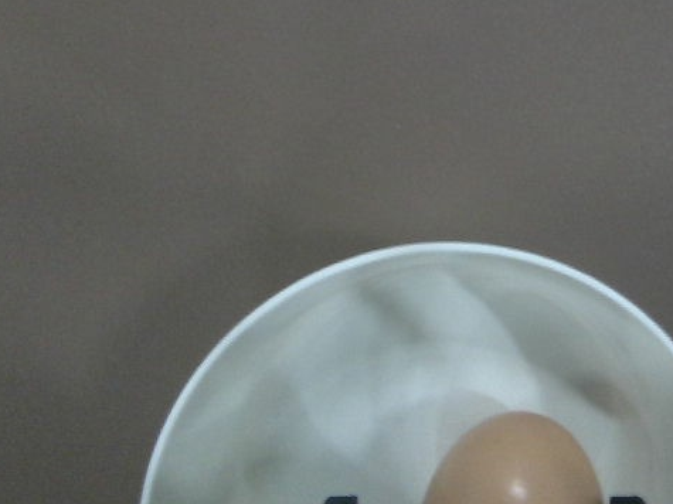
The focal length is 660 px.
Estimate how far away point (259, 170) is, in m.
0.17
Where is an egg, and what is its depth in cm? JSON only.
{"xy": [519, 459], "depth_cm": 14.7}
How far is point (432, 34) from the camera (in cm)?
17.3
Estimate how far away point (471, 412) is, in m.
0.17
